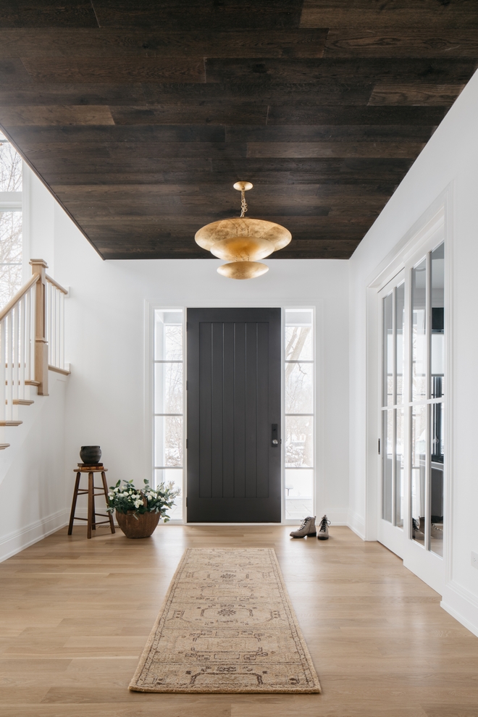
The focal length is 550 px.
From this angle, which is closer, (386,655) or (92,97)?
(386,655)

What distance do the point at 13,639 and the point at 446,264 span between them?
3061 millimetres

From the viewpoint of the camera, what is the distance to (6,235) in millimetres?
6570

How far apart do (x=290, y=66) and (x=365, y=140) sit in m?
0.89

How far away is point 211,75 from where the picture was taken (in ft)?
9.59

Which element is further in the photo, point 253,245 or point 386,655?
point 253,245

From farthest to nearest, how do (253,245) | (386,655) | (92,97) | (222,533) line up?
(222,533) > (253,245) > (92,97) > (386,655)

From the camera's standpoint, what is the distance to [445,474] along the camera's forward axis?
3.16 metres

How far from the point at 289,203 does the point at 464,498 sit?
270 centimetres

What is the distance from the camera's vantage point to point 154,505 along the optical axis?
5.01 metres

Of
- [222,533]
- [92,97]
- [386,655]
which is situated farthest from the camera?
[222,533]

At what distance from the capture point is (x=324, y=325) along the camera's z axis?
584 centimetres

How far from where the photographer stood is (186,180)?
13.6ft

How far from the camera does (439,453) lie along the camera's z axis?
11.3 ft

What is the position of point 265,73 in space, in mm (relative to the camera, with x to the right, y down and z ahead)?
(140, -1513, 2906)

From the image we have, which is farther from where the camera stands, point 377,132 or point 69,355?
point 69,355

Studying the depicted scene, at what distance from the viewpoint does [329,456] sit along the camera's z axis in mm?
5715

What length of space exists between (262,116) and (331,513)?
3.97 m

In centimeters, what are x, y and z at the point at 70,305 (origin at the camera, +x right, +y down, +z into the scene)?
(-179, -56, 582)

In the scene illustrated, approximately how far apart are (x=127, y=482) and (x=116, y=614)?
2.22m

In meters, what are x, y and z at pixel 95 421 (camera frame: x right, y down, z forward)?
(-1.50, 0.66, 5.73)

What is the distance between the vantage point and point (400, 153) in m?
3.68

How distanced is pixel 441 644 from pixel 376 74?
9.52ft
